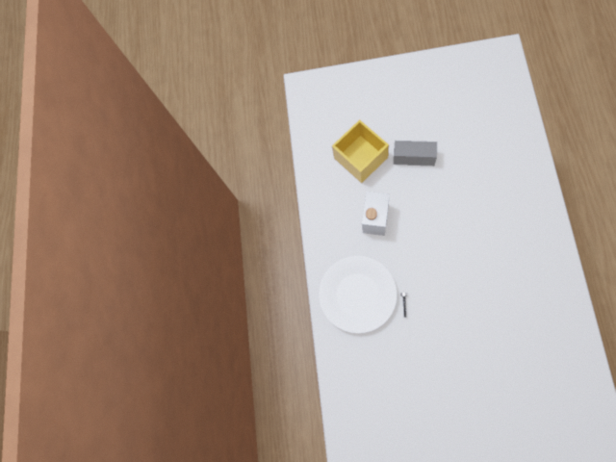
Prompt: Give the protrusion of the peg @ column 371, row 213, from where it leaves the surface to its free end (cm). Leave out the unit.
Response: 1.3

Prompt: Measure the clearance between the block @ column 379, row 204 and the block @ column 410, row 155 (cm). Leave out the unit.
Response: 9.8

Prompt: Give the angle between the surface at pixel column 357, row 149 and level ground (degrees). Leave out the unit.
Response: 0

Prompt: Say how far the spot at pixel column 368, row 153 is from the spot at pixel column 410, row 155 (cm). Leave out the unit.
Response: 10.9

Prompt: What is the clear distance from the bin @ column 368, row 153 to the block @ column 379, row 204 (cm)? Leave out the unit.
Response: 4.7

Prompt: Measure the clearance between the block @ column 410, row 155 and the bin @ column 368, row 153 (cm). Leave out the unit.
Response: 1.1

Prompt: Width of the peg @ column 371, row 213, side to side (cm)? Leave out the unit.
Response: 2.5

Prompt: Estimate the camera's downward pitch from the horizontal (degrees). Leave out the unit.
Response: 73

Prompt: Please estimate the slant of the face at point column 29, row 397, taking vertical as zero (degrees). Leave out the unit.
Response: 0

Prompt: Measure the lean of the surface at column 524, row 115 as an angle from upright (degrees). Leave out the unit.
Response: 90

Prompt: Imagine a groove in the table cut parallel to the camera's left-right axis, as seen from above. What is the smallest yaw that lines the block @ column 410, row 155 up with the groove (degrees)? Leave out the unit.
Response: 5

